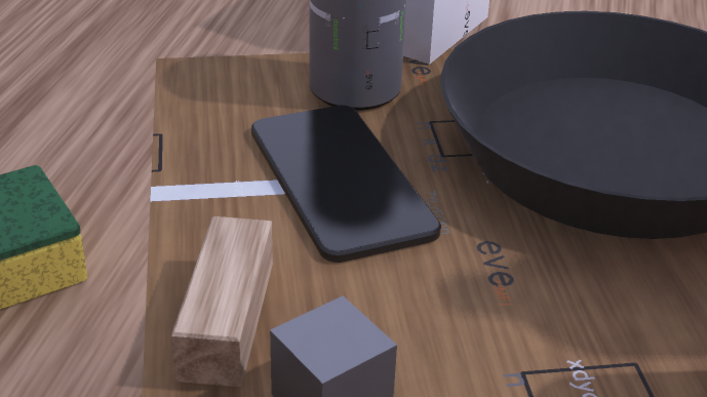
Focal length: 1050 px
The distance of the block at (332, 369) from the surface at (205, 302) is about eight centimetres.
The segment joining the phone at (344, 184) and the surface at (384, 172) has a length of three centimetres.
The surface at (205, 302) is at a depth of fifty-two centimetres.
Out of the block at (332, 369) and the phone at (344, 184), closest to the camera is the block.
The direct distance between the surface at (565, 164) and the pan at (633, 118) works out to eight centimetres.
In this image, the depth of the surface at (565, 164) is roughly sixty-eight centimetres.
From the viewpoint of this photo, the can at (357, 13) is sixty-nine centimetres away.
